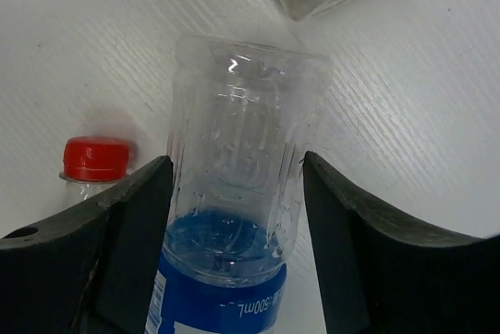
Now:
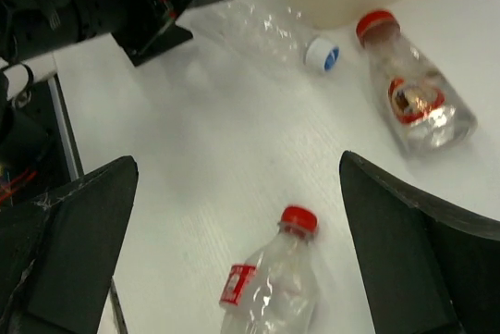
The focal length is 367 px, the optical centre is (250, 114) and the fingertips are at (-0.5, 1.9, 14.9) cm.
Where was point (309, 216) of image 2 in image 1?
[114, 153]
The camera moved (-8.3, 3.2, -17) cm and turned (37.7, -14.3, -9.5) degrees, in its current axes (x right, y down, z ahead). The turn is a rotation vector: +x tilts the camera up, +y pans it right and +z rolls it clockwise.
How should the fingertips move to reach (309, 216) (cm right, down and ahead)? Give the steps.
Same point in image 1: (114, 153)
Lens distortion: small
Without the rotation = (114, 153) rotated by (-37.7, 14.3, 9.5) degrees = (157, 423)
Shift in y = 423 - 216 = 207 px
Pixels from centre = 423 - 114 = 309 px
Depth = (focal length × move down - pixels from centre × move ahead) / shift = (367 × 3.2 - 309 × (-17)) / 207 = (1174.4 - (-5253)) / 207 = 6427.4 / 207 = 31.1 cm
Right of the camera = (x - centre x) × depth / focal length = (309 - 250) × 31.1 / 367 = 5.0 cm
Down from the camera = (y - centre y) × depth / focal length = (216 - 114) × 31.1 / 367 = 8.6 cm
Offset = (right, down, depth) - fingertips = (5.0, 8.6, 31.1) - (-0.5, 1.9, 14.9) = (5.5, 6.7, 16.2) cm
Would closing now pinch that exact spot? no
